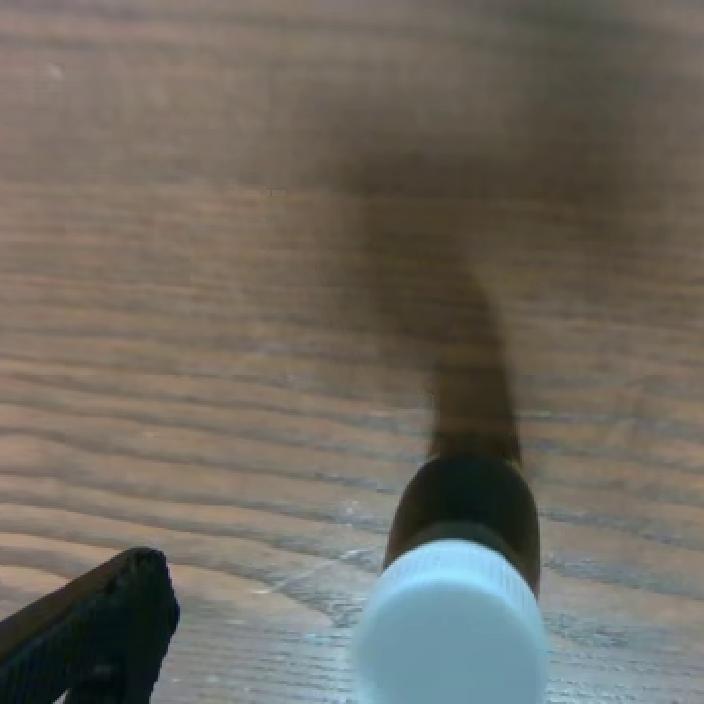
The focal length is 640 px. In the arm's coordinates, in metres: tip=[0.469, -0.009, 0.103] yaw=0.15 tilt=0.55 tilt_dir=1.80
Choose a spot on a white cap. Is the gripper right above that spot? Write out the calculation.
White cap: at (450, 628)
Spot straight below the gripper: (439, 577)
Error right in the image ≈ 0.002 m
Error up in the image ≈ -0.007 m
Image right, in the arm's axes = (cos(yaw), sin(yaw)) = (cos(0.15), sin(0.15)) = (0.989, 0.149)
Image up, in the arm's axes = (-sin(yaw), cos(yaw)) = (-0.149, 0.989)
Move = error right · image right + error up · image up = 0.002 · (0.989, 0.149) + (-0.007) · (-0.149, 0.989) = (0.003, -0.007) m
Target = tip + move = (0.469, -0.009) + (0.003, -0.007) = (0.472, -0.016) m
Length of the move = √(0.003² + (-0.007)²) = 0.008 m
Lined up (within 0.02 m)? 0.008 < 0.02, so yes
